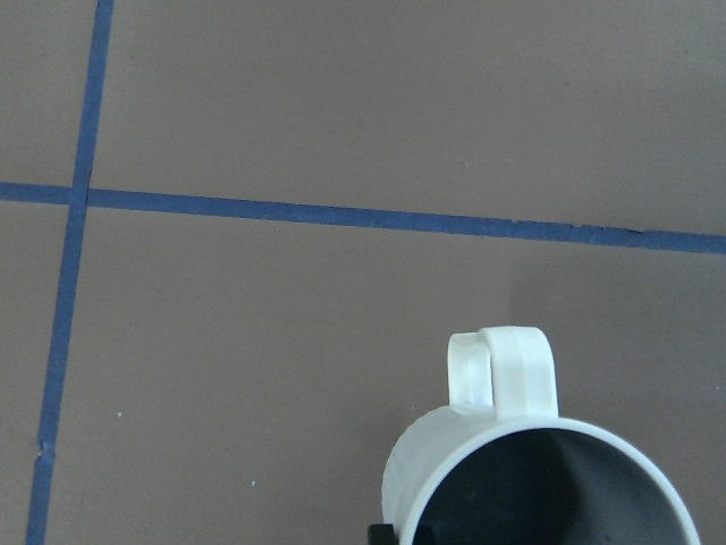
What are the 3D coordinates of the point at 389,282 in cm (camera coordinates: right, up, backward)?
(1.4, -0.3, -28.1)

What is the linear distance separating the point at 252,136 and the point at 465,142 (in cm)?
11.6

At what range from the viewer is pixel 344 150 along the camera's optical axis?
0.943ft

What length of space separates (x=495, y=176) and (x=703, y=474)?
0.188m

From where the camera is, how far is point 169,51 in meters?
0.293

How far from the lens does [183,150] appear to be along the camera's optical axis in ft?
0.946

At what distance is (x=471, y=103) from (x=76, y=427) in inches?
10.73

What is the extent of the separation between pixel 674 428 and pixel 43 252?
1.137ft

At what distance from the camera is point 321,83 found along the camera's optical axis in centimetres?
29.1

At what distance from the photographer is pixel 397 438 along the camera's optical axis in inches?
10.85

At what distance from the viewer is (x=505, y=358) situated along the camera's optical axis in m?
0.184

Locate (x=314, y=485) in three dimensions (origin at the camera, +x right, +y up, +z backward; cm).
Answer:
(-2.5, -10.9, -27.3)

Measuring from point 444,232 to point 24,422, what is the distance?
0.244m

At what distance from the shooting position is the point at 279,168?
0.287m

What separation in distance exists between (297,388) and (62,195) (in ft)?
0.543

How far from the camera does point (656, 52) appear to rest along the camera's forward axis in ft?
0.945

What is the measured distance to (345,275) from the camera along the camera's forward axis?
282mm

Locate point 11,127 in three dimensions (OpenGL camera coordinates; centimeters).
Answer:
(-19.5, 8.2, -29.1)
